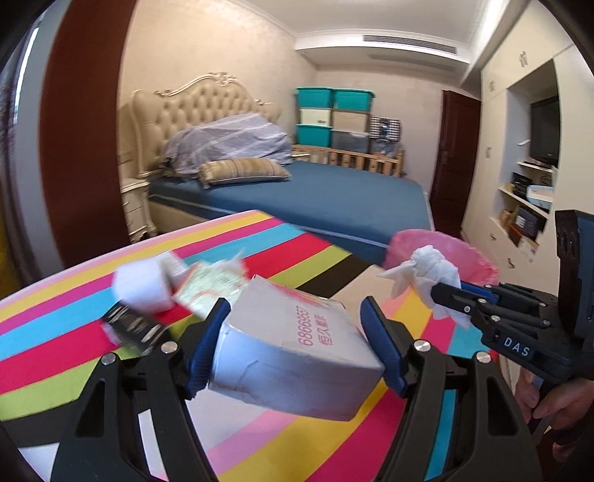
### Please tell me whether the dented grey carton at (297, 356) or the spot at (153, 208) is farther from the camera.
The spot at (153, 208)

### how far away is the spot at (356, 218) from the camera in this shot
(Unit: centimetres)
Around 94.1 cm

